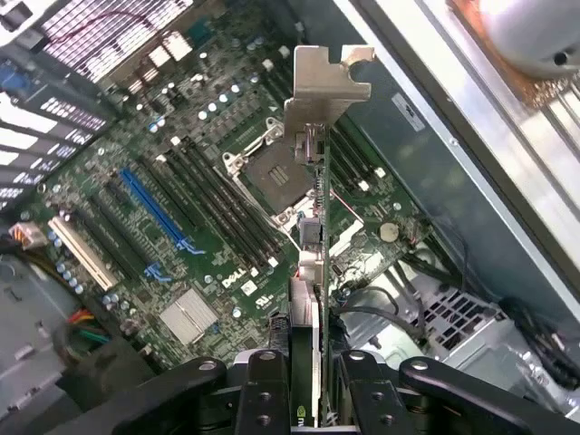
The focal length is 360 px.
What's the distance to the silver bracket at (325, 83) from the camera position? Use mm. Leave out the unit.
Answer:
114
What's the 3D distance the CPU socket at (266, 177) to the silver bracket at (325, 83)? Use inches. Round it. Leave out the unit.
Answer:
10
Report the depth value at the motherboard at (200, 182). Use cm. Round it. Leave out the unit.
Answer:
35
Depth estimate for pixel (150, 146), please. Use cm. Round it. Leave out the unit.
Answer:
35
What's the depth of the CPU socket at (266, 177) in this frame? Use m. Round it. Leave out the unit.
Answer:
0.35
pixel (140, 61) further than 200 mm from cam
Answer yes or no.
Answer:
Yes
